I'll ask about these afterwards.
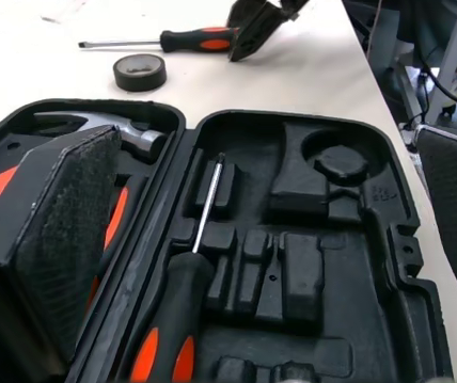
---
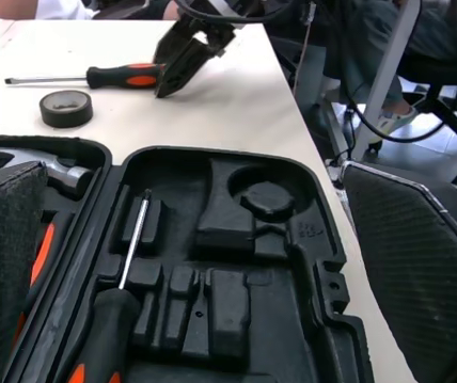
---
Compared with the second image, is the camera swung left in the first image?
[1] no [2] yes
2
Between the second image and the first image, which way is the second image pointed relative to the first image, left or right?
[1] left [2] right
2
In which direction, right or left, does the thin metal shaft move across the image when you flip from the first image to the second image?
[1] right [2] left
2
